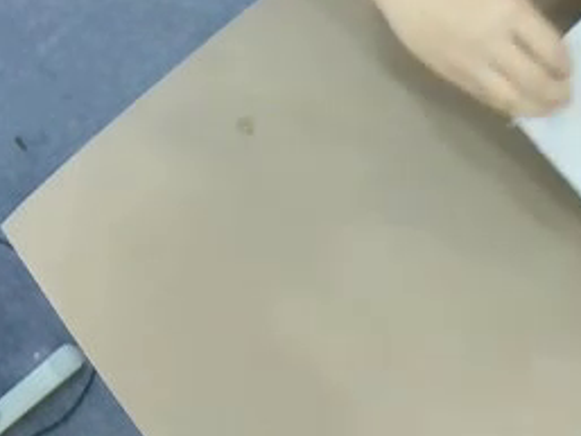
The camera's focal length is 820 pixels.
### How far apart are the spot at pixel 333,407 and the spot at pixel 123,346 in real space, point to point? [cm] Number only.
20.7

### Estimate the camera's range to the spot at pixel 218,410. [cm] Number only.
72.2

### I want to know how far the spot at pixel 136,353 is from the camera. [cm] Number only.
75.1

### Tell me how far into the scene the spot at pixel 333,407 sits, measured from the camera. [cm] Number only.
70.0

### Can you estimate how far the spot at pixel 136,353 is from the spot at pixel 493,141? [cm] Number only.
38.4

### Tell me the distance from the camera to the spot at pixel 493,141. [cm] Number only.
73.1

